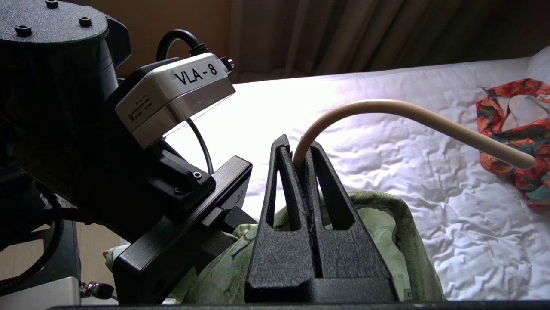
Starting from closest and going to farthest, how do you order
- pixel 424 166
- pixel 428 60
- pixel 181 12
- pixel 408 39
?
1. pixel 424 166
2. pixel 181 12
3. pixel 408 39
4. pixel 428 60

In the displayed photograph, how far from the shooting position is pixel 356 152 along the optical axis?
0.717 metres

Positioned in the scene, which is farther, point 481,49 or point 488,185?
point 481,49

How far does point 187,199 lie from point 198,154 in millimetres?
489

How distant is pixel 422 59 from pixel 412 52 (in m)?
0.148

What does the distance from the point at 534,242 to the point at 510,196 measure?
0.385ft

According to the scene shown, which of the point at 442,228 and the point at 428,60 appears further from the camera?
the point at 428,60

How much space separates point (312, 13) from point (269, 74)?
40.8cm

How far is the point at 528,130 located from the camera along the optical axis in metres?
0.719

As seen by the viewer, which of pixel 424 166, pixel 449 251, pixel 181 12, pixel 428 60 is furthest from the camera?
pixel 428 60

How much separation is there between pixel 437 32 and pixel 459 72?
2.713ft

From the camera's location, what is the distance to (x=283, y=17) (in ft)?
4.306

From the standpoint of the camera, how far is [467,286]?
57.2 centimetres

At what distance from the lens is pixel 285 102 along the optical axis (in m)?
0.769

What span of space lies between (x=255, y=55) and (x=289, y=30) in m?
0.217

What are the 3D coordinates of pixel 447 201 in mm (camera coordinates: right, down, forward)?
(427, 112, 683)

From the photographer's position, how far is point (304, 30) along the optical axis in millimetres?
1393

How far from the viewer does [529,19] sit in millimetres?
1517

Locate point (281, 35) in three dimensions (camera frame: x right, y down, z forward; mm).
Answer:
(30, -607, 1397)

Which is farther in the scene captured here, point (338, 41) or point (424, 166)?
point (338, 41)

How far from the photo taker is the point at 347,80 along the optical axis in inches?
33.58

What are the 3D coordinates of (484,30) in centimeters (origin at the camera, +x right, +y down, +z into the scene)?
(125.2, -75.5, 164.4)

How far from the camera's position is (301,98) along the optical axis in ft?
2.578
